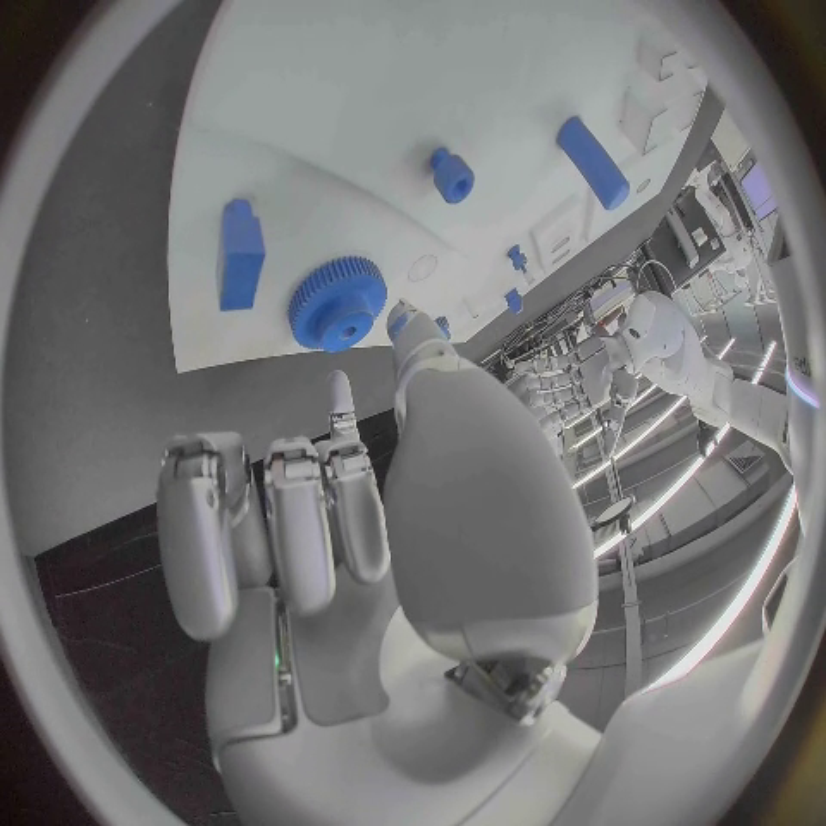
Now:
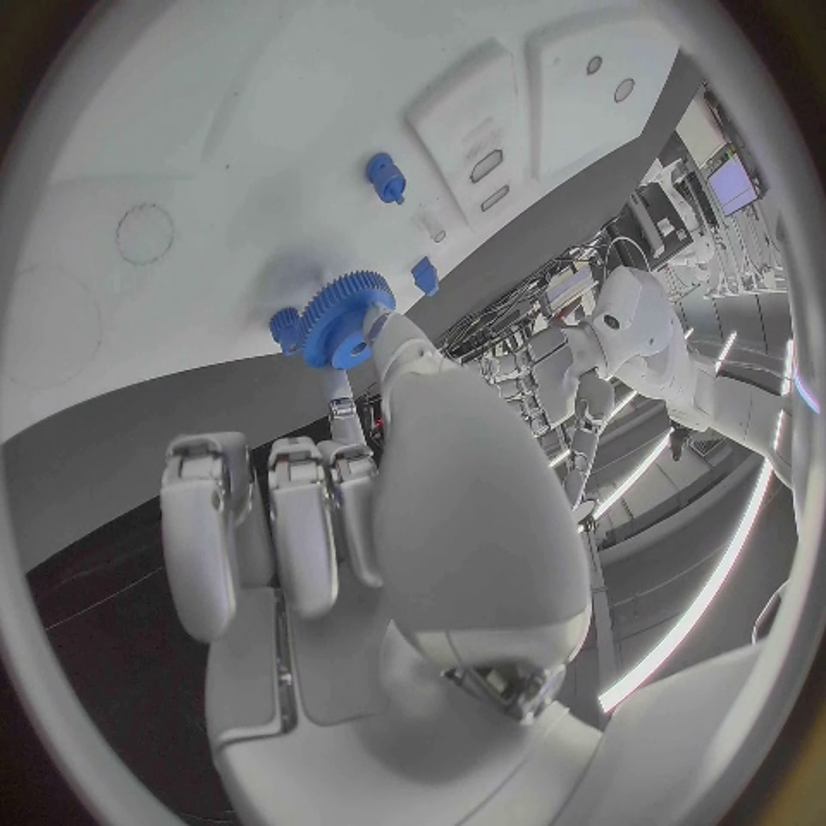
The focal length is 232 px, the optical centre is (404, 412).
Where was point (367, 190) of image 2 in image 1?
[504, 259]
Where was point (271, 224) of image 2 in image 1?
[463, 272]
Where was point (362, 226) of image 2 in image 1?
[494, 274]
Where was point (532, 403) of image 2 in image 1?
[579, 390]
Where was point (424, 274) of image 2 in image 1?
[513, 300]
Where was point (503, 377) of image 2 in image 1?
[559, 371]
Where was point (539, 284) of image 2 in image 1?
[583, 297]
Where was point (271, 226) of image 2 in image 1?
[462, 273]
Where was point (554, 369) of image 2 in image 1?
[596, 366]
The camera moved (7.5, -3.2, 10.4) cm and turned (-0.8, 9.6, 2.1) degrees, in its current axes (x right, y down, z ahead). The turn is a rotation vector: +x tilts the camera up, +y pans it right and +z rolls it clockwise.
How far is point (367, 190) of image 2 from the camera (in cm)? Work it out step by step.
Same point in image 1: (504, 259)
Lens distortion: too large to triangulate
Depth by eye ≈ 9.4 cm
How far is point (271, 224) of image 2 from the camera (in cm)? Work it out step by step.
Same point in image 1: (463, 272)
Lens distortion: too large to triangulate
Depth by eye ≈ 8.0 cm
